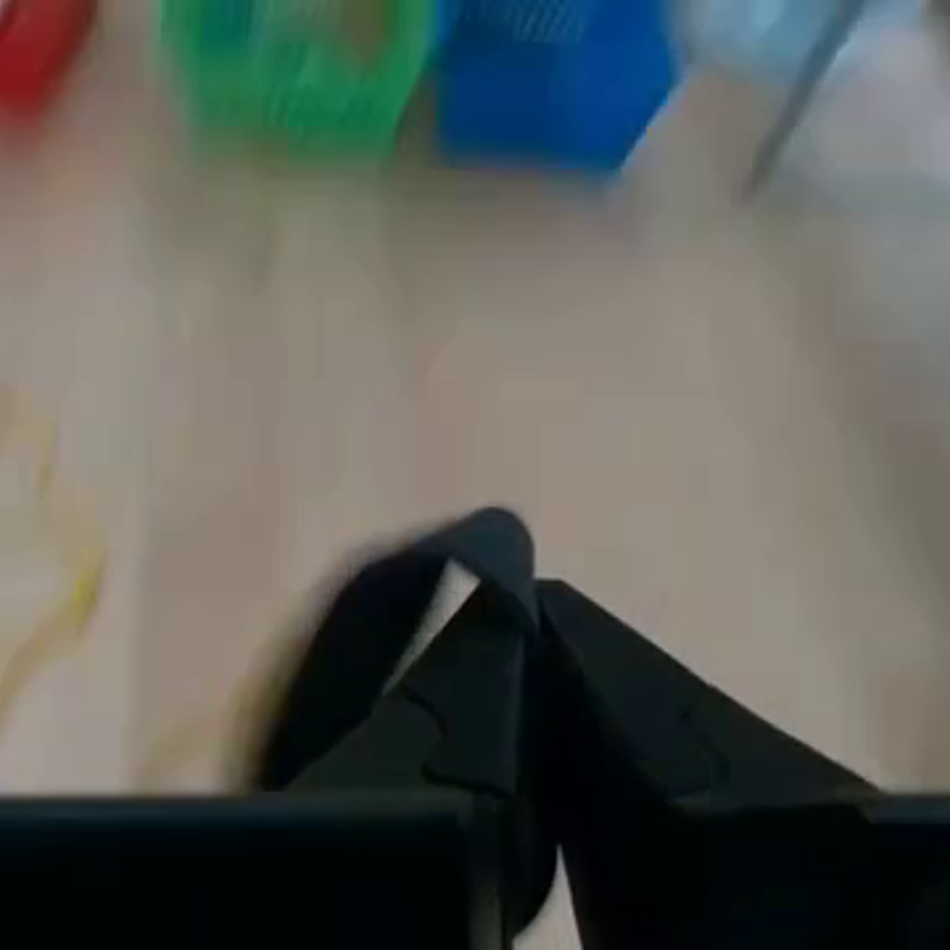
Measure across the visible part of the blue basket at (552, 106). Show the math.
True size ≈ 10.4 cm
Opposite edges: (440, 109), (664, 100)
Apparent size = √((664 − 440)² + (109 − 100)²) = 224 px
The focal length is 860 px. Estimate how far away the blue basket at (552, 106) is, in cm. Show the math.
Depth = focal length × true size ÷ apparent size = 860 × 10.4 ÷ 224 = 39.9 cm
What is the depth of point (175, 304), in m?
0.333
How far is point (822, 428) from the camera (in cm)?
35.6
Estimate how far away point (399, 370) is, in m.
0.334
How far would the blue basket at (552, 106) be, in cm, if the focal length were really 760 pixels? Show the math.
Depth = focal length × true size ÷ apparent size = 760 × 10.4 ÷ 224 = 35.3 cm
